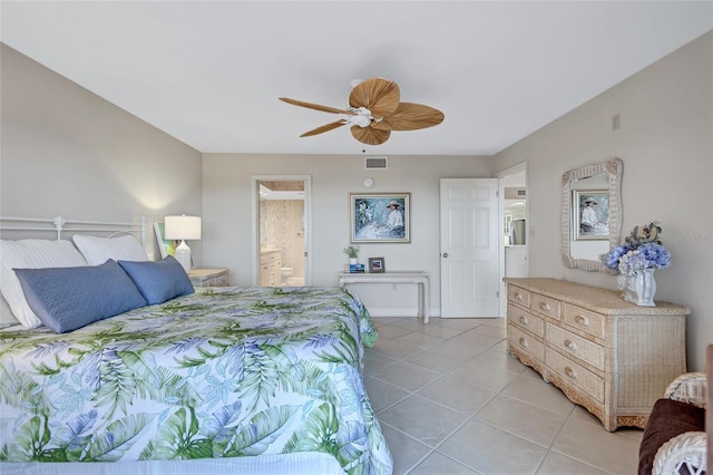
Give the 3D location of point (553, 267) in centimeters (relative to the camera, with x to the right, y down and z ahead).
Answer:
(207, 31, 308)

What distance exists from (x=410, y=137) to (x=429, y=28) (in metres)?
1.96

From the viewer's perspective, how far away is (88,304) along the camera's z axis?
162cm

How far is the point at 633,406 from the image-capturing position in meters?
1.80

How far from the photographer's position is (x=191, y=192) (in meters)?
4.01

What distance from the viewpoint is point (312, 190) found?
4367mm

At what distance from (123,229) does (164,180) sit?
88 centimetres

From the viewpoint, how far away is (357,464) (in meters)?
1.29

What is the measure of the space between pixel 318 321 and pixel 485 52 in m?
2.00

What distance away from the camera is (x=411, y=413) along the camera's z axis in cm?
203

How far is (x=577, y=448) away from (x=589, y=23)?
241cm

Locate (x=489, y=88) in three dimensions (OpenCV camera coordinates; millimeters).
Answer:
(1088, -1215, 2385)

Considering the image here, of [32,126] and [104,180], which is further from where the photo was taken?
[104,180]

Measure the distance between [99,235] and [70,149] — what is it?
2.37 ft

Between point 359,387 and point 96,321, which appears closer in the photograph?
point 359,387

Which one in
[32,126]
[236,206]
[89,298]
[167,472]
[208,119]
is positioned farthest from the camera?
[236,206]

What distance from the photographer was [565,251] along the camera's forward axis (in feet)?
9.35

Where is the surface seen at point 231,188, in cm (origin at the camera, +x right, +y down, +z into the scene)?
(-186, -72, 433)

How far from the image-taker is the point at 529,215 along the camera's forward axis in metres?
3.47

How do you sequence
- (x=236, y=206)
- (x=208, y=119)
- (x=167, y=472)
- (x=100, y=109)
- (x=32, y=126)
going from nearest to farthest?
(x=167, y=472), (x=32, y=126), (x=100, y=109), (x=208, y=119), (x=236, y=206)

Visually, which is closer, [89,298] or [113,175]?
[89,298]

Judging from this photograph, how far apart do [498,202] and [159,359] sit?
14.3ft

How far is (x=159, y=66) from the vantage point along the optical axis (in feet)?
6.77
